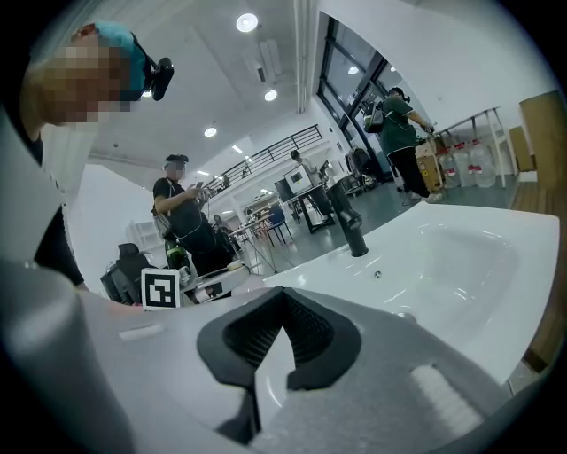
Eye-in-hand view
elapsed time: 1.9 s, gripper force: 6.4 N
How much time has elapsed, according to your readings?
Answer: 1.9 s
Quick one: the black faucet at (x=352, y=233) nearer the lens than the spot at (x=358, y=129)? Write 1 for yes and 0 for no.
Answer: 1
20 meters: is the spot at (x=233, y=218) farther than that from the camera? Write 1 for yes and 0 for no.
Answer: 0
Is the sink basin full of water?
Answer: No, it looks empty.
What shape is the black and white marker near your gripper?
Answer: Square.
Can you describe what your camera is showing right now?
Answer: My gripper is in front of a white sink in a bright indoor space with a high ceiling and tall windows. Someone wearing headgear is close by on the left, and a few other people are standing further back. Large clear bottles and cardboard boxes sit on the floor to the right.
